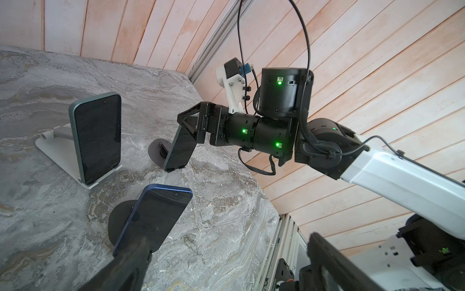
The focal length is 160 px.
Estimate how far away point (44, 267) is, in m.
0.22
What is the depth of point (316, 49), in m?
0.54
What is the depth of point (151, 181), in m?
0.38
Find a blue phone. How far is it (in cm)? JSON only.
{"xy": [160, 205], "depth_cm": 23.1}
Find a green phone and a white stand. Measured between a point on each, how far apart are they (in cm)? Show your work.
Green phone: at (96, 111), depth ≈ 22.4 cm
White stand: at (55, 144), depth ≈ 28.2 cm
Offset across the image ≈ 12.4 cm
Depth offset = 28.2 - 22.4 = 5.8 cm
Distance = sqrt(offset across the image^2 + depth offset^2) = sqrt(12.4^2 + 5.8^2) = 13.7 cm
